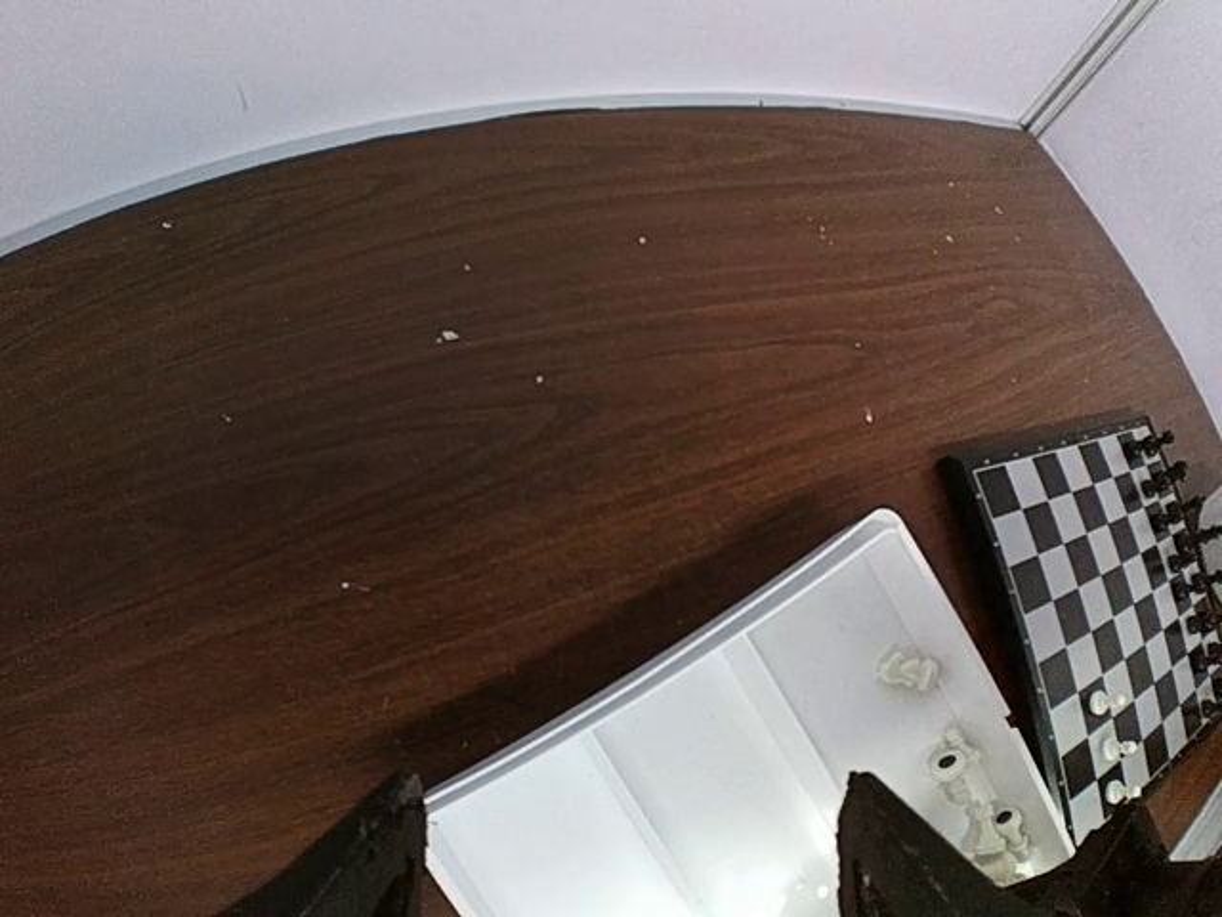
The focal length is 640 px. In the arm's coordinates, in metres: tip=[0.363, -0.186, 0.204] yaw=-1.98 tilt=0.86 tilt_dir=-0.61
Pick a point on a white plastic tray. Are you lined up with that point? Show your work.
White plastic tray: pixel (676, 797)
Spot straight below the gripper: (534, 764)
Error right in the image ≈ 0.065 m
Error up in the image ≈ -0.015 m
Image right, in the arm's axes = (cos(yaw), sin(yaw)) = (cos(-1.98), sin(-1.98)) = (-0.398, -0.917)
Image up, in the arm's axes = (-sin(yaw), cos(yaw)) = (0.917, -0.398)
Move = error right · image right + error up · image up = 0.065 · (-0.398, -0.917) + (-0.015) · (0.917, -0.398) = (-0.040, -0.054) m
New position = tip + move = (0.363, -0.186) + (-0.040, -0.054) = (0.323, -0.240) m
Distance to move = √((-0.040)² + (-0.054)²) = 0.067 m
Lined up (within 0.02 m)? 0.067 ≥ 0.02, so no
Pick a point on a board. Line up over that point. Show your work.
Board: pixel (1058, 507)
Spot straight below the gripper: (534, 764)
Error right in the image ≈ 0.339 m
Error up in the image ≈ 0.145 m
Image right, in the arm's axes = (cos(yaw), sin(yaw)) = (cos(-1.98), sin(-1.98)) = (-0.398, -0.917)
Image up, in the arm's axes = (-sin(yaw), cos(yaw)) = (0.917, -0.398)
Move = error right · image right + error up · image up = 0.339 · (-0.398, -0.917) + 0.145 · (0.917, -0.398) = (-0.002, -0.369) m
New position = tip + move = (0.363, -0.186) + (-0.002, -0.369) = (0.361, -0.555) m
Distance to move = √((-0.002)² + (-0.369)²) = 0.369 m
Already lined up (within 0.02 m)? 0.369 ≥ 0.02, so no
